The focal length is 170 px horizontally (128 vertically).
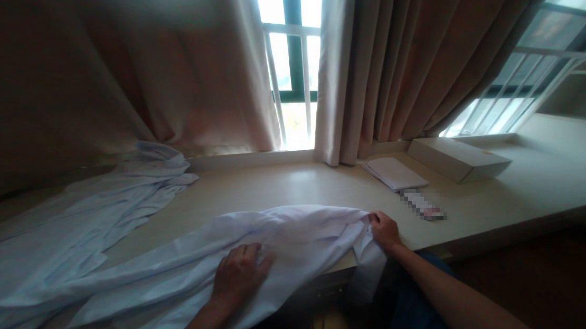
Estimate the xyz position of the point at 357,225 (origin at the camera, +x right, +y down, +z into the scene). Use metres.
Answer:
(0.189, 0.238, 0.473)

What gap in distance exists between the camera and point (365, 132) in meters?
0.686

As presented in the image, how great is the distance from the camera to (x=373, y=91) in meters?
0.576

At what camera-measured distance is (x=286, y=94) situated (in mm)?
777

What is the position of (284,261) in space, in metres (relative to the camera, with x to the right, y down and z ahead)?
(-0.016, 0.303, 0.423)

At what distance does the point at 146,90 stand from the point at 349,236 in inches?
35.97

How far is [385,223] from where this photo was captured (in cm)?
42.0

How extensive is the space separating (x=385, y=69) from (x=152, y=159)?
1.017 m

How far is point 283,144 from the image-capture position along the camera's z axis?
0.909m

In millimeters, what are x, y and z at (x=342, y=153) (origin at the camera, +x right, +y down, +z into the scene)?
(231, -67, 740)

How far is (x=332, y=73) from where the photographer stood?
0.552 meters

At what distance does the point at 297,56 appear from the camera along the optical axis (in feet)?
2.113

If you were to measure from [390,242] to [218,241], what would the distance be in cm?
44.0

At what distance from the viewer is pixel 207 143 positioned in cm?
85.0

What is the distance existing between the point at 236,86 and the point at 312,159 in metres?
0.519

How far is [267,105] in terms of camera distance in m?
0.719

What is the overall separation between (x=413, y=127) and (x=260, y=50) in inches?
31.98

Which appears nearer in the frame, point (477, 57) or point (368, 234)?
point (368, 234)

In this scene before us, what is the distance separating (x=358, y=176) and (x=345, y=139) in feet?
0.787
